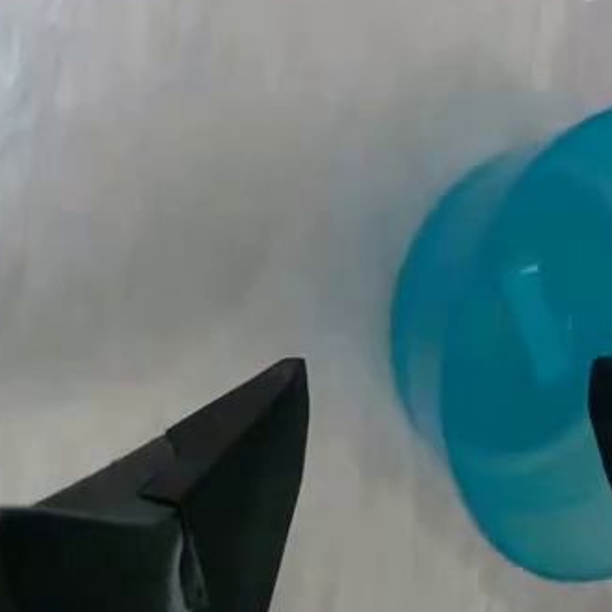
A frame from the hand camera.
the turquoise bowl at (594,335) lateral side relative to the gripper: right
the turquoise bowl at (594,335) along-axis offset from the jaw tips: 3.5 inches
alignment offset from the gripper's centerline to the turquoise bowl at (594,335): right by 2.2 inches / down by 1.2 inches
